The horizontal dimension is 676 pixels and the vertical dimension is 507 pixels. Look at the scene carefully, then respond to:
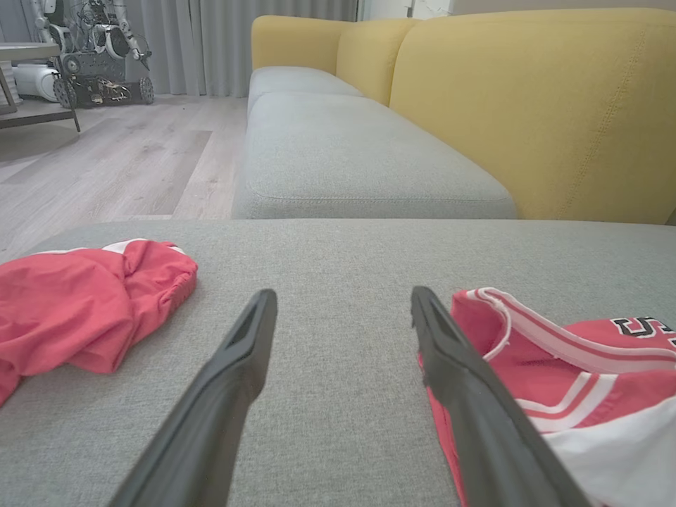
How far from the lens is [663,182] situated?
0.643 m

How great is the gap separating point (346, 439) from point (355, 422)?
0.012m

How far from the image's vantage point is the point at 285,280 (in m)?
0.317

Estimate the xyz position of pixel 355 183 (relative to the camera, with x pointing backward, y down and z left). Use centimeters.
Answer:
(-64.1, -12.9, -3.3)

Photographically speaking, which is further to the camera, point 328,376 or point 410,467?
point 328,376

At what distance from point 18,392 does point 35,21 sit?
3711 mm

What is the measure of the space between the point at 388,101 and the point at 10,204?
156.2 centimetres

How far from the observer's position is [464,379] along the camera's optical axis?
0.072 metres

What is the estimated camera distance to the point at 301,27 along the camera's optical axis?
253.0cm

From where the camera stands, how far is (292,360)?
0.239 metres

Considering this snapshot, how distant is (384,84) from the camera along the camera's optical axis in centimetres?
161.6

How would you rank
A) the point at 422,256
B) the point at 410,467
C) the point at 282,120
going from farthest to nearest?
the point at 282,120, the point at 422,256, the point at 410,467

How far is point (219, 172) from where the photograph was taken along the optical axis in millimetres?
1624

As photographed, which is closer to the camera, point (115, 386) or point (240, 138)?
point (115, 386)

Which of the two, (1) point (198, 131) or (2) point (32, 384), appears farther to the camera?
(1) point (198, 131)

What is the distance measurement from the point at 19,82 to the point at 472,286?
12.367 feet

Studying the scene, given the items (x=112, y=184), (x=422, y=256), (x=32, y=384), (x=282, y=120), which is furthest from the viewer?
(x=112, y=184)

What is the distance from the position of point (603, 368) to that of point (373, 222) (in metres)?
0.301

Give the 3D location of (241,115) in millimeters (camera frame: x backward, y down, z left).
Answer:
(-2721, -1079, 751)

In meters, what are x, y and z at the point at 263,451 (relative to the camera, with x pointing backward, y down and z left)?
(-0.186, 0.111, 0.042)

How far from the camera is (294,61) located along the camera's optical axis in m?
2.642

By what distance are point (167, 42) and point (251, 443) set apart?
3.879 m

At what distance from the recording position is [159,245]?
29.3 cm
